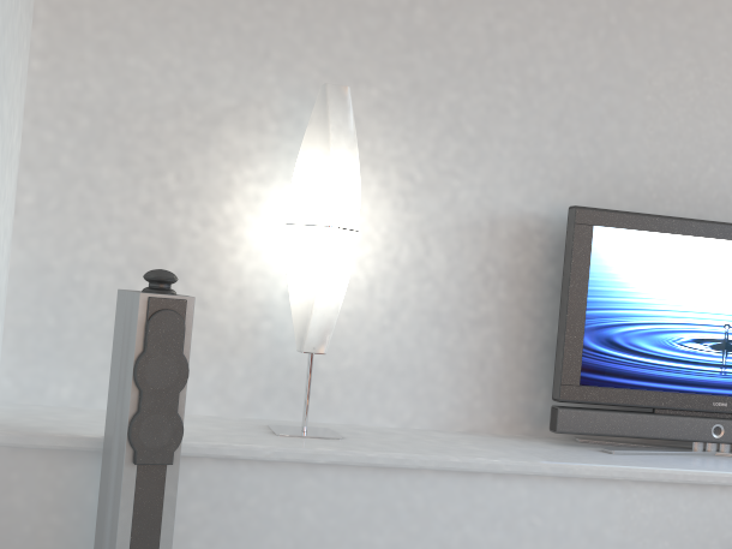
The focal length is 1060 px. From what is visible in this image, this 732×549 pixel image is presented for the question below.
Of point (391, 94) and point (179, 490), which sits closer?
point (179, 490)

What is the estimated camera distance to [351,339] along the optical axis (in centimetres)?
413

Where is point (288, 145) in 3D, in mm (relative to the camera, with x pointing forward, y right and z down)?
(4065, -296, -491)

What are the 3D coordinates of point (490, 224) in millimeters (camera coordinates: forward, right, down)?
(4260, 495, -201)

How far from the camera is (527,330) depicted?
4.30m

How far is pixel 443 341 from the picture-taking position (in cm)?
421

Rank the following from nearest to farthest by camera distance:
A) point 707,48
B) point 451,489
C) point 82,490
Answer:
point 82,490
point 451,489
point 707,48

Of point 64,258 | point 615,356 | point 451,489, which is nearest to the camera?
point 451,489

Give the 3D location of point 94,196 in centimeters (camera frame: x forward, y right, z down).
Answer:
(390, -100, -29)

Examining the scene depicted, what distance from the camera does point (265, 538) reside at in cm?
345

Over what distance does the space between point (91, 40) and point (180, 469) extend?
5.32ft

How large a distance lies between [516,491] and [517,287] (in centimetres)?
94

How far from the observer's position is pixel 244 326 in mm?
4031

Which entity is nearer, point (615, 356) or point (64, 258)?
point (64, 258)

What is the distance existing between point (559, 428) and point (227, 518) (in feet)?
4.48

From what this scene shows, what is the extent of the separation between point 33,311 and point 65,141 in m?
0.63

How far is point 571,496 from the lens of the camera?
12.1 feet

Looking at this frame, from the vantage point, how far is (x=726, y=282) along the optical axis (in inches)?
167

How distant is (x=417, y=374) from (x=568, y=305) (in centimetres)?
64

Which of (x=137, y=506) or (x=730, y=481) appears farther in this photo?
(x=730, y=481)

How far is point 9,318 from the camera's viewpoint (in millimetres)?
3831

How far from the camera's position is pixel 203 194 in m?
3.99

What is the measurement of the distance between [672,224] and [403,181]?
1.06m
